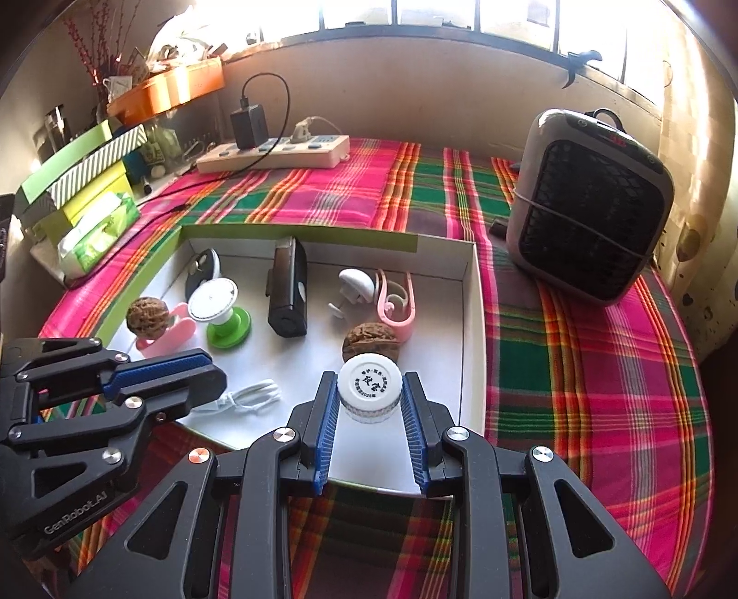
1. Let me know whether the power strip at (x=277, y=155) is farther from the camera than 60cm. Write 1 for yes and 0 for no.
0
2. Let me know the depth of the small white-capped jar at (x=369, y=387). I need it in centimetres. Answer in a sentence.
Measured from the camera, the small white-capped jar at (x=369, y=387) is 11.0cm away.
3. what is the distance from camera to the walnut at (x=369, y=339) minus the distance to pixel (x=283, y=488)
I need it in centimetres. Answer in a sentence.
Depth-wise, the walnut at (x=369, y=339) exceeds pixel (x=283, y=488) by 7.8cm.
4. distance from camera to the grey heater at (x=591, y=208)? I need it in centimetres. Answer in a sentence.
The photo places the grey heater at (x=591, y=208) at a depth of 13.1cm.
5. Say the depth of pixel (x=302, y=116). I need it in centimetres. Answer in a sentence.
Looking through the camera, pixel (x=302, y=116) is about 45.8cm away.
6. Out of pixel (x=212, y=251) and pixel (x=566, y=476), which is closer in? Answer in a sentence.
Comparing pixel (x=212, y=251) and pixel (x=566, y=476), the smaller distance from the camera belongs to pixel (x=566, y=476).
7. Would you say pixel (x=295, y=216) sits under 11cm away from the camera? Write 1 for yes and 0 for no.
0
